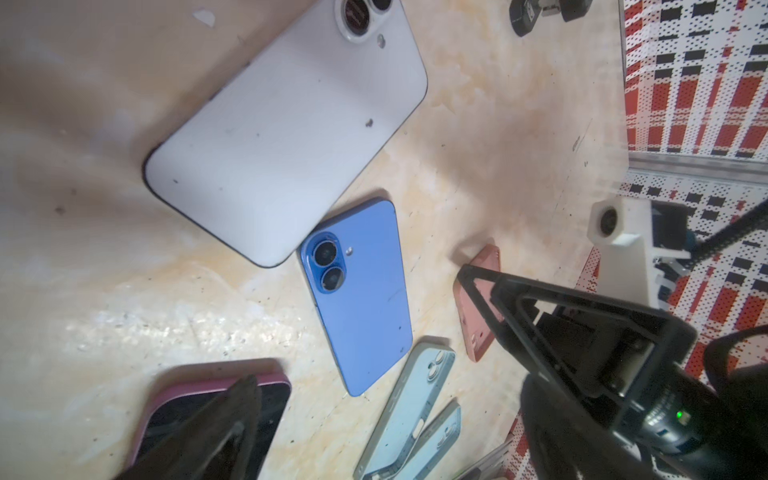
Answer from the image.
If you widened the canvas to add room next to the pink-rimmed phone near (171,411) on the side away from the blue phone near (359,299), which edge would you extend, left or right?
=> Left.
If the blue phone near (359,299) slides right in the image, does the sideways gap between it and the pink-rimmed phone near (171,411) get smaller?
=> No.
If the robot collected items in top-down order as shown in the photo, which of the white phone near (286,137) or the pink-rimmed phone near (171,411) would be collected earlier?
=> The white phone.
